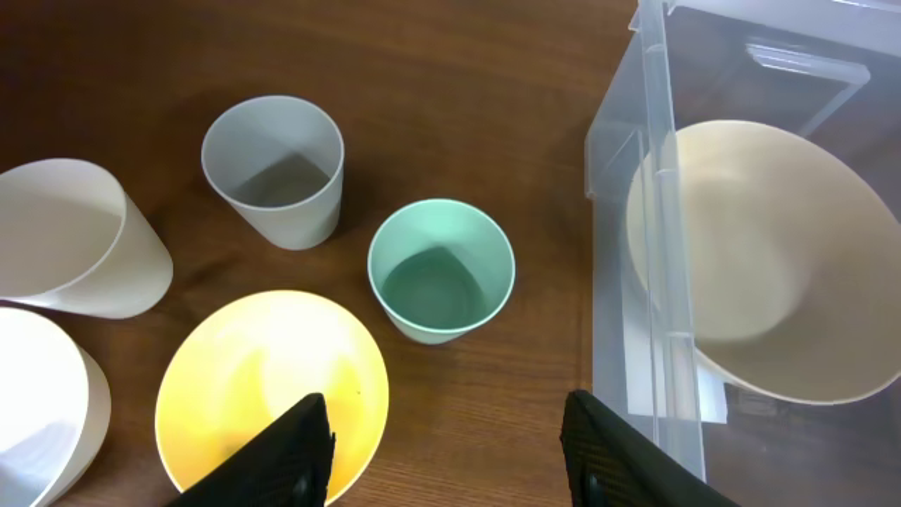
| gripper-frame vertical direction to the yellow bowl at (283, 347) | down |
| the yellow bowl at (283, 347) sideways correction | left by 0.107 m |
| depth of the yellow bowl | 0.292 m |
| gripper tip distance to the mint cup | 0.232 m |
